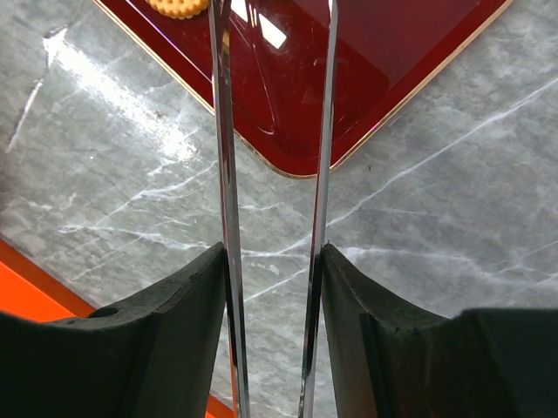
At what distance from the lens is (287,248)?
0.791ft

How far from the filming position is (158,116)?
0.717 ft

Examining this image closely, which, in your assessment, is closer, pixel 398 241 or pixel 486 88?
pixel 486 88

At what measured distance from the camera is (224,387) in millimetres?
293

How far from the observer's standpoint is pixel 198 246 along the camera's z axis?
0.813 ft

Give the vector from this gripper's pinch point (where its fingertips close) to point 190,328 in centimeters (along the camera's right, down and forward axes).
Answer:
(-2.0, 1.4, -5.9)

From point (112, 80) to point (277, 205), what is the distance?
0.431ft

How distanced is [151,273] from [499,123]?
0.256 metres

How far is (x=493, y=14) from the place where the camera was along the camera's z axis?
0.167 metres

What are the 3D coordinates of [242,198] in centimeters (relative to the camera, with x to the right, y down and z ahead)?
(-2.9, -0.6, 23.2)

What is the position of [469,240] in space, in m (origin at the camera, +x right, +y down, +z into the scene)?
(0.121, 0.022, 0.225)

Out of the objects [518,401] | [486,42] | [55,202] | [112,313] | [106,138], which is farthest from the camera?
[55,202]

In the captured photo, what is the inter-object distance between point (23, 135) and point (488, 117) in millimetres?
300

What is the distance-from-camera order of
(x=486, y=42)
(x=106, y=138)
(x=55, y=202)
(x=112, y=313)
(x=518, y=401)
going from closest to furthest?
(x=518, y=401)
(x=112, y=313)
(x=486, y=42)
(x=106, y=138)
(x=55, y=202)

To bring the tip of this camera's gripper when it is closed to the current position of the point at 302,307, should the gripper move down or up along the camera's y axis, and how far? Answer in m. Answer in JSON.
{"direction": "down", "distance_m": 0.057}

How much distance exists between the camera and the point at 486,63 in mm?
189

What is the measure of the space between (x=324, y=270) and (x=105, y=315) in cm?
7.5

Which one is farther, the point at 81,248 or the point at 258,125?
the point at 81,248

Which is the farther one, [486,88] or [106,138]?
[106,138]

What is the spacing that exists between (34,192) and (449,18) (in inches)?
11.53

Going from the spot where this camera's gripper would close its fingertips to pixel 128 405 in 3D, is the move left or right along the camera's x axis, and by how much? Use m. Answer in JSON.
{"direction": "left", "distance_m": 0.024}

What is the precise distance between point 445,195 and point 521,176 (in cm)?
4.5

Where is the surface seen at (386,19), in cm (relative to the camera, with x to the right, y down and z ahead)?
(5.5, -10.2, 18.4)

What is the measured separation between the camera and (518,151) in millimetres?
203

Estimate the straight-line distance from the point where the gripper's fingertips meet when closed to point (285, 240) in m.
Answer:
0.090

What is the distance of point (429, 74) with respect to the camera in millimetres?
177

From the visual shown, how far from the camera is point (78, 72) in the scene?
215 mm
